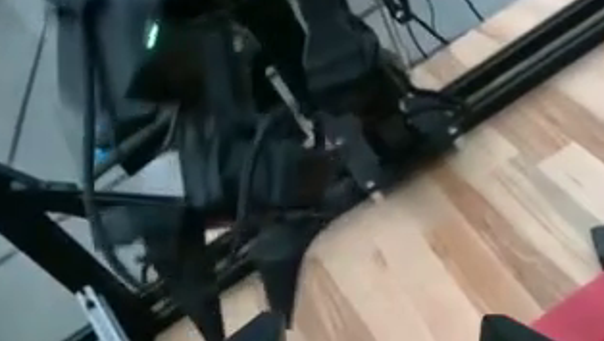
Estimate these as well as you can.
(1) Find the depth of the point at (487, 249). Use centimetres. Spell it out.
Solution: Fifty-eight centimetres
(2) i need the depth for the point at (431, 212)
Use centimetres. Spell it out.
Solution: Sixty-six centimetres
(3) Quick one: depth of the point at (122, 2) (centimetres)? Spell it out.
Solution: Thirty-seven centimetres
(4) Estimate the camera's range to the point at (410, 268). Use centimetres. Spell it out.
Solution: Sixty-two centimetres
